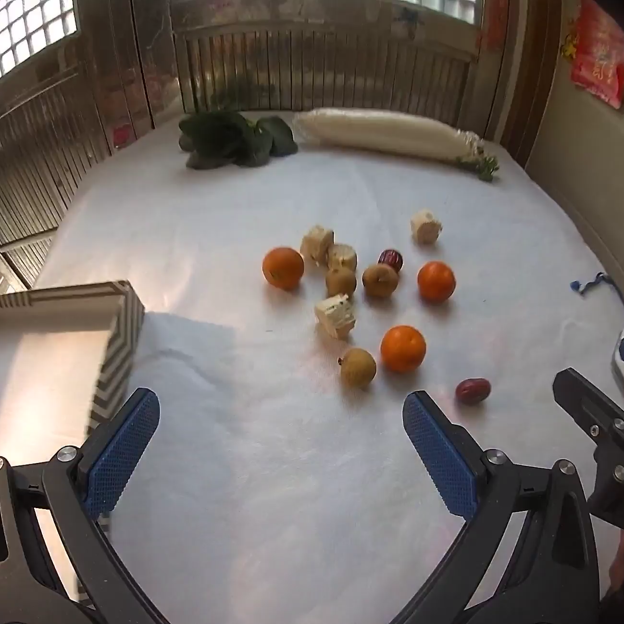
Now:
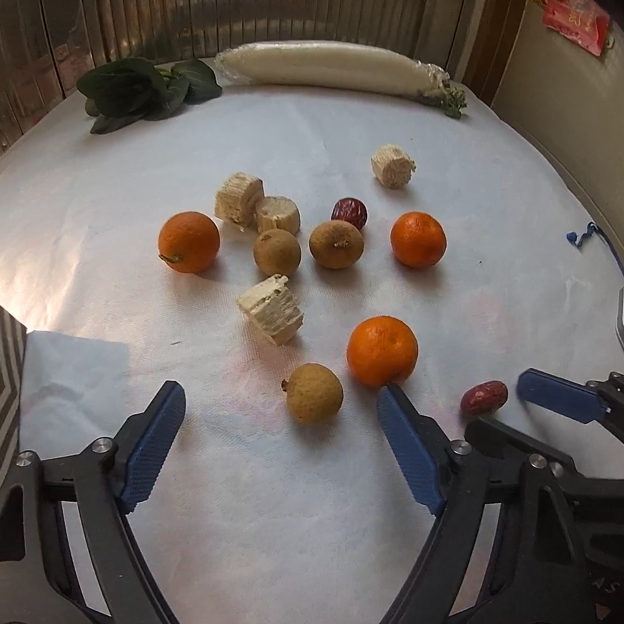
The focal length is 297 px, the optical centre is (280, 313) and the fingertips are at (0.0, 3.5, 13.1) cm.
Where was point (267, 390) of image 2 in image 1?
[327, 365]
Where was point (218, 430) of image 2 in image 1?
[292, 387]
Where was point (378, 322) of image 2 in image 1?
[401, 328]
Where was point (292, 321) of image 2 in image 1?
[349, 322]
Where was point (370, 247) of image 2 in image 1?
[403, 283]
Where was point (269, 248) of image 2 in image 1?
[336, 278]
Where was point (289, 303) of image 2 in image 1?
[348, 311]
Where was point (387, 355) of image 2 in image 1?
[405, 347]
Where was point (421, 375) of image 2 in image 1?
[429, 368]
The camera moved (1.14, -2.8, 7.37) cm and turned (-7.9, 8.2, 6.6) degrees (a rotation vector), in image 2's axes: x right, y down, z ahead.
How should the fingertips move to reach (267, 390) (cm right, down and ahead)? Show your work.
Match in image 1: (327, 365)
Lens distortion: small
Without the rotation = (327, 365) rotated by (7.9, -8.2, -6.6) degrees = (287, 320)
Shift in y = 320 - 390 = -70 px
Pixels from centre = 320 - 313 = 7 px
Depth = (focal length * move down - pixels from centre * move ahead) / shift = (297 * (-2.8) - 7 * 7.37) / (-70) = (-831.6 - 51.59) / (-70) = -883.19 / (-70) = 12.6 cm
Right of the camera = (x - centre x) * depth / focal length = (267 - 280) * 12.6 / 297 = -0.6 cm
Down from the camera = (y - centre y) * depth / focal length = (390 - 313) * 12.6 / 297 = 3.3 cm
From the fingertips = (right, down, depth) - fingertips = (-0.6, 3.3, 12.6) - (0.0, 3.5, 13.1) = (-0.6, -0.2, -0.5) cm
Would the fingertips close on that exact spot? yes
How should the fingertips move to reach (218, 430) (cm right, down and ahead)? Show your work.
Match in image 1: (292, 387)
Lens distortion: small
Without the rotation = (292, 387) rotated by (7.9, -8.2, -6.6) degrees = (256, 345)
Shift in y = 345 - 430 = -85 px
Pixels from centre = 345 - 313 = 32 px
Depth = (focal length * move down - pixels from centre * move ahead) / shift = (297 * (-2.8) - 32 * 7.37) / (-85) = (-831.6 - 235.84) / (-85) = -1067.44 / (-85) = 12.6 cm
Right of the camera ~ -2.8 cm
Down from the camera ~ 5.3 cm
From the fingertips = (right, down, depth) - fingertips = (-2.8, 5.3, 12.6) - (0.0, 3.5, 13.1) = (-2.8, 1.8, -0.5) cm
Would the fingertips close on that exact spot? maybe
